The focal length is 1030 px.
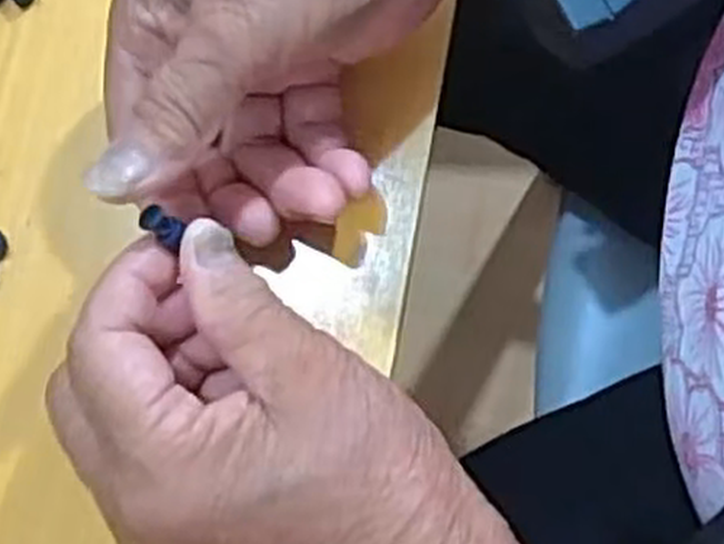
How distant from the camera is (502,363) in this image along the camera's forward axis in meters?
0.827

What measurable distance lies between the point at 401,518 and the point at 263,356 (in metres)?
0.056

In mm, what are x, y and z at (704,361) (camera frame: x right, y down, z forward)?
(100, 26, 300)

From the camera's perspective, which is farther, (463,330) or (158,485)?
(463,330)

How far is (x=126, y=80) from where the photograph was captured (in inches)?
11.90

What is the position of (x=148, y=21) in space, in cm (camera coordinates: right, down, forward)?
(-6.1, -7.2, 29.5)

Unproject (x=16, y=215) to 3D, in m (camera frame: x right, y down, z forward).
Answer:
(-0.115, -0.019, 0.348)

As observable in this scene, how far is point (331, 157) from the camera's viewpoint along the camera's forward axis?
0.317 m

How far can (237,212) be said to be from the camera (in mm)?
319

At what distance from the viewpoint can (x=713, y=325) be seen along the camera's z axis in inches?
11.63

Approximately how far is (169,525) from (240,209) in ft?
0.327

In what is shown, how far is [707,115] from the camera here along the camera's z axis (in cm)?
32.7

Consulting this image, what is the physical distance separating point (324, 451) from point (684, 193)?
0.490ft

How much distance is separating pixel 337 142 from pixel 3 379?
131mm

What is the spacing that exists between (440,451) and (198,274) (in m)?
0.082

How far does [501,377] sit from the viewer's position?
0.825m

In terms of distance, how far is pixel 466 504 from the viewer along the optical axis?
27.2 cm

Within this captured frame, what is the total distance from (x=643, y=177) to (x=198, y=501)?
255mm

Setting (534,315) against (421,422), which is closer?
(421,422)

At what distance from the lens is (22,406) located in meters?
0.337
